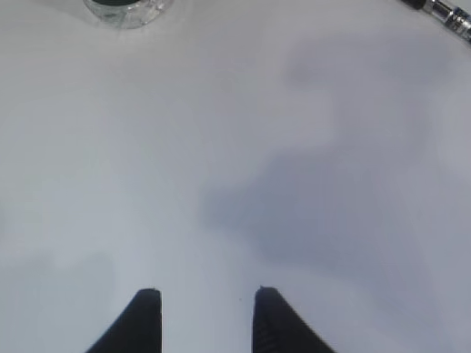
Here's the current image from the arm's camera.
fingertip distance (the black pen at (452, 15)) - 265 mm
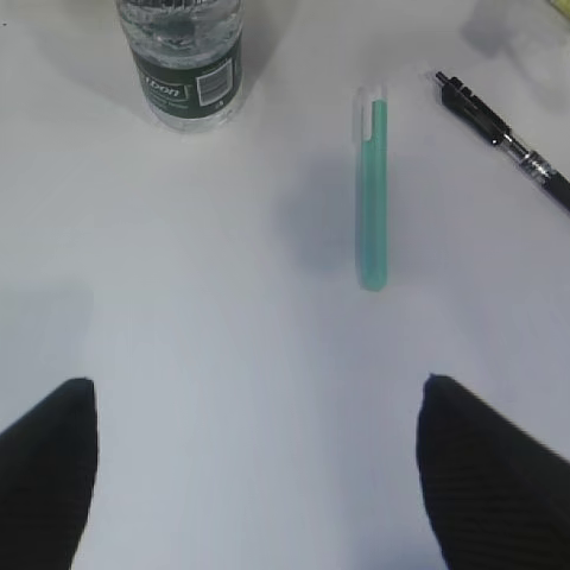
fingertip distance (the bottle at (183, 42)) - 201 mm
